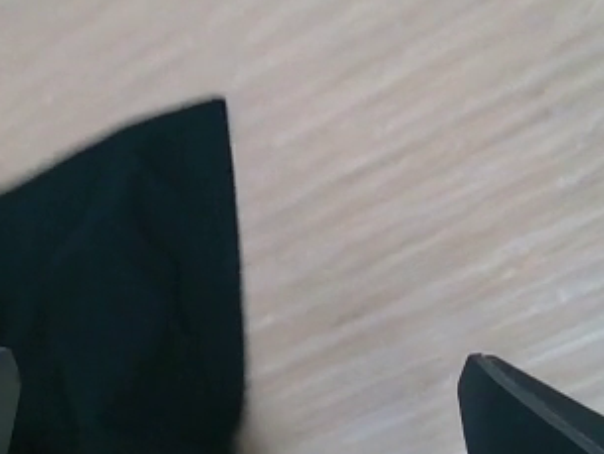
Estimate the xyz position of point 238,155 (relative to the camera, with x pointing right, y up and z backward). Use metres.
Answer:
(-0.037, 0.040, -0.445)

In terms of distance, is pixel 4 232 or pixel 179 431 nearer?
pixel 179 431

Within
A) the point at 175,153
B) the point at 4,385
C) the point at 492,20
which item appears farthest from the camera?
the point at 175,153

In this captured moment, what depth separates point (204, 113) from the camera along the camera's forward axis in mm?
458

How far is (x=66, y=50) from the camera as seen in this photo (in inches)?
19.73

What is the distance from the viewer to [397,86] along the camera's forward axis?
1.392ft

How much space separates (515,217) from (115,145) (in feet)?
0.779

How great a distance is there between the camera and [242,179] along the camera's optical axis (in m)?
0.441

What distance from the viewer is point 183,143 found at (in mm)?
457

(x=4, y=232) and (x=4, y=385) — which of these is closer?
(x=4, y=385)

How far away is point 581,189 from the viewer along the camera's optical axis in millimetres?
382

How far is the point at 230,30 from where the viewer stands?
464mm

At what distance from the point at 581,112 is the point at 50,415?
12.62 inches

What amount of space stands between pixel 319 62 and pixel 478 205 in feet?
0.398

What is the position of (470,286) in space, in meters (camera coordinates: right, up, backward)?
(0.083, -0.030, -0.389)

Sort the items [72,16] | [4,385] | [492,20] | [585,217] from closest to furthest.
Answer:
[4,385]
[585,217]
[492,20]
[72,16]

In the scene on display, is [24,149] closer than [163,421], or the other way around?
[163,421]

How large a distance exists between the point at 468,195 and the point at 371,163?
5.4 centimetres

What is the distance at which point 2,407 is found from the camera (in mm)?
139

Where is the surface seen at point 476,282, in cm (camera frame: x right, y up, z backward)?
(8.5, -2.8, -38.8)

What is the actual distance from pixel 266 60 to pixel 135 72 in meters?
0.086

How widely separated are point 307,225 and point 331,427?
10.8cm

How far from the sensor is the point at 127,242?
1.462 ft
